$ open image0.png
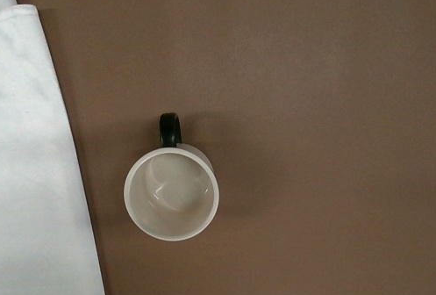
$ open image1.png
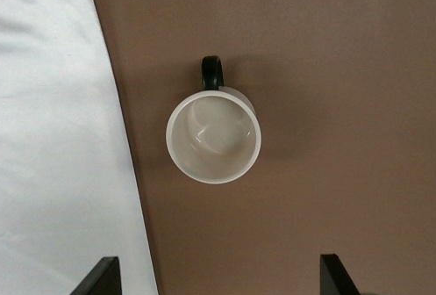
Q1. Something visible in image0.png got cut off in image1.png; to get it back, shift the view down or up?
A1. Up.

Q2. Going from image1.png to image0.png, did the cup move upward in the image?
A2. No.

